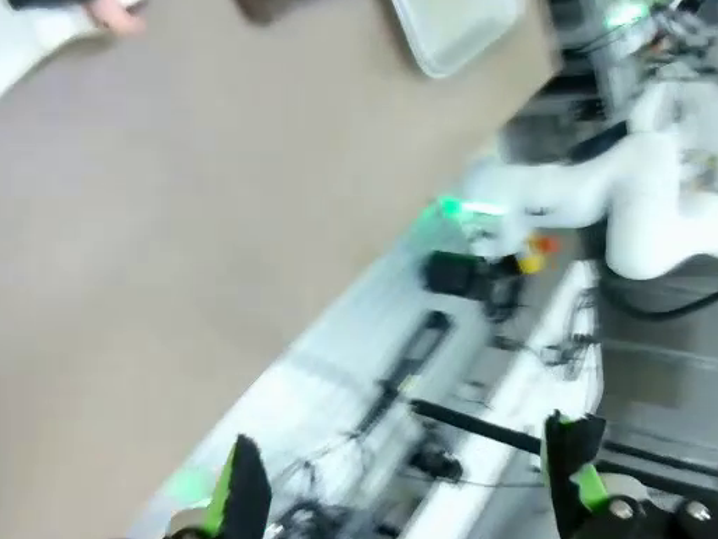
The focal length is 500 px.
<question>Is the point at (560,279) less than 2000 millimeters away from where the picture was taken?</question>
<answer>yes</answer>
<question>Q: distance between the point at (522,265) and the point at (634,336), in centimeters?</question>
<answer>274.0 centimeters</answer>
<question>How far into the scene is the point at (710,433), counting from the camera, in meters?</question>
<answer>2.493 meters</answer>
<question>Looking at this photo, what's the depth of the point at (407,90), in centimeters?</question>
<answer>60.3 centimeters</answer>
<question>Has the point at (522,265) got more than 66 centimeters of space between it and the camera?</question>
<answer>yes</answer>
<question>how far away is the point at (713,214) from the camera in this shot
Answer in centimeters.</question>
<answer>66.9 centimeters</answer>
